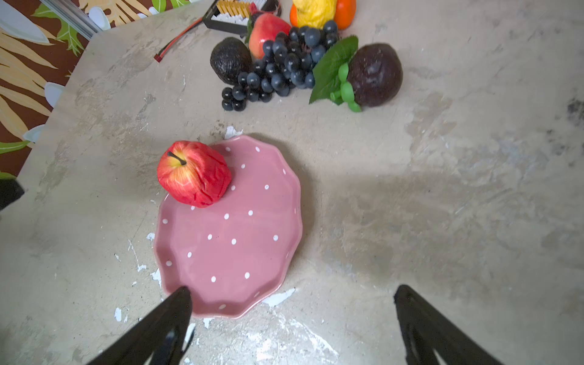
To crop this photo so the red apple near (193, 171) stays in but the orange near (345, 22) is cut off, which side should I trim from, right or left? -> Right
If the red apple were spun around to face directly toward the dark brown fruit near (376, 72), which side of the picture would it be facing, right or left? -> Right
